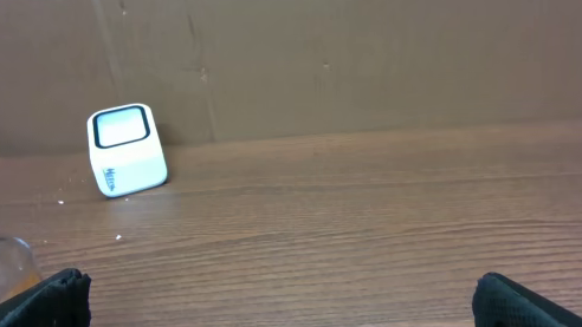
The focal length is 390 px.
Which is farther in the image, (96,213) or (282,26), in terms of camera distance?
(282,26)

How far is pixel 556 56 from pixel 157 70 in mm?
599

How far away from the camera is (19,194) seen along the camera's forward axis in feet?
1.801

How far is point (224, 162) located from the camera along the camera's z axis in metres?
0.575

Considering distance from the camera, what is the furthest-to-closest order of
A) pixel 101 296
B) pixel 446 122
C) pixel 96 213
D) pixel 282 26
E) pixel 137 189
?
1. pixel 446 122
2. pixel 282 26
3. pixel 137 189
4. pixel 96 213
5. pixel 101 296

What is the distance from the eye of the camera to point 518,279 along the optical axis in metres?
0.323

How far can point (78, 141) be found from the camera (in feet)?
2.198

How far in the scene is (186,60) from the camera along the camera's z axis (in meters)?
0.588

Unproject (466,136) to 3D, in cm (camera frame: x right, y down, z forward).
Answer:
(26.3, -4.1, 57.0)

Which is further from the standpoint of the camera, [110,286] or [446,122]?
[446,122]

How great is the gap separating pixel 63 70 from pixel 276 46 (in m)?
0.348

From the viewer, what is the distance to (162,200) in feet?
1.623

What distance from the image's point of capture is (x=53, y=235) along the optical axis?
0.449 meters

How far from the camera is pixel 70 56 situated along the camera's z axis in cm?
59.7

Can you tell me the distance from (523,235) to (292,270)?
22.4 cm

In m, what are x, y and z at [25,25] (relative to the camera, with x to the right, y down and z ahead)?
(-0.409, -0.213, 0.578)

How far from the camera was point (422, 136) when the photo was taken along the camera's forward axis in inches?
23.05

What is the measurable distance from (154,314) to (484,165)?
417 mm

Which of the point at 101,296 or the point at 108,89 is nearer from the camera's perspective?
the point at 101,296

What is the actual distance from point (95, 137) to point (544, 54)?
64.7 centimetres

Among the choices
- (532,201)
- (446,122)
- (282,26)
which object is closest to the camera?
(532,201)

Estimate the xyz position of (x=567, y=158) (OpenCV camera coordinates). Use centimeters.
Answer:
(35.2, -0.6, 48.4)

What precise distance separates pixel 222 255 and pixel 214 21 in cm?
34.8
